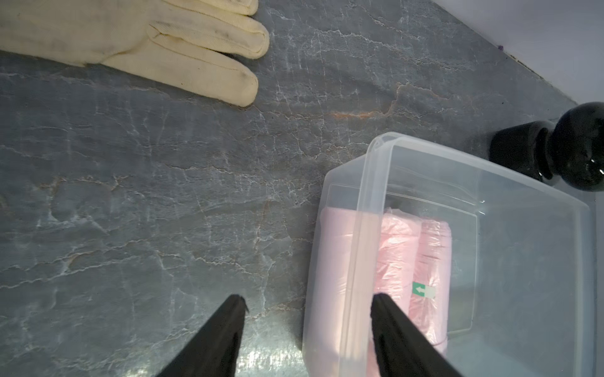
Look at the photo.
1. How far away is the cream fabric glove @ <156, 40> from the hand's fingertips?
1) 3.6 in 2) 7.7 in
2
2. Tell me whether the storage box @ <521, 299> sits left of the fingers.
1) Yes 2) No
2
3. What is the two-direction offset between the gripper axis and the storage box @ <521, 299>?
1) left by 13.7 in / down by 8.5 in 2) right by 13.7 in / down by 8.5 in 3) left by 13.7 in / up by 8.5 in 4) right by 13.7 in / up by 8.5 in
2
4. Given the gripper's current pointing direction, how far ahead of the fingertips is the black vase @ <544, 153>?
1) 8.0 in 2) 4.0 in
1
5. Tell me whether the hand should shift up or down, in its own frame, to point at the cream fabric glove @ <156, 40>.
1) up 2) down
1
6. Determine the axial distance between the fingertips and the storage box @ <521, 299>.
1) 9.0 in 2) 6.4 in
2
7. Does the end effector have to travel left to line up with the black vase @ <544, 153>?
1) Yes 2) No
2
